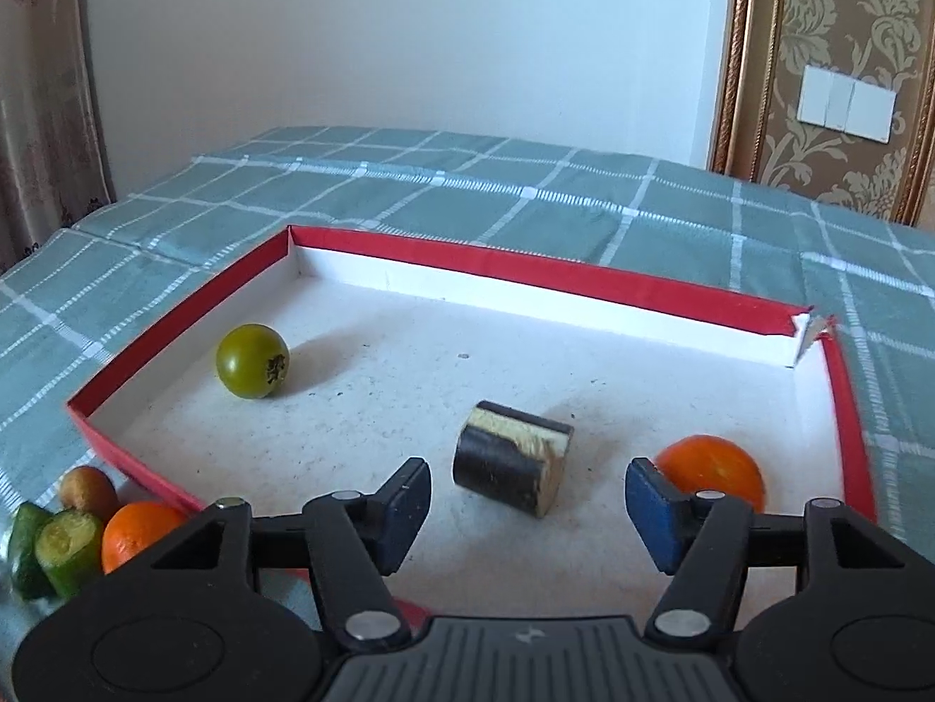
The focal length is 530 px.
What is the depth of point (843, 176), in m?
0.706
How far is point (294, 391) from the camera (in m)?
0.231
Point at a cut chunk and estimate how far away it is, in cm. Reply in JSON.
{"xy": [513, 458], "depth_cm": 16.9}
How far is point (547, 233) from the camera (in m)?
0.385
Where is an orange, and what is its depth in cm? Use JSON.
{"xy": [710, 469], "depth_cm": 16.5}
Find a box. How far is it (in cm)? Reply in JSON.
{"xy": [463, 283], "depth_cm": 28.9}
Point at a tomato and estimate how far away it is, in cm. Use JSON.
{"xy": [251, 361], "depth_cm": 20.8}
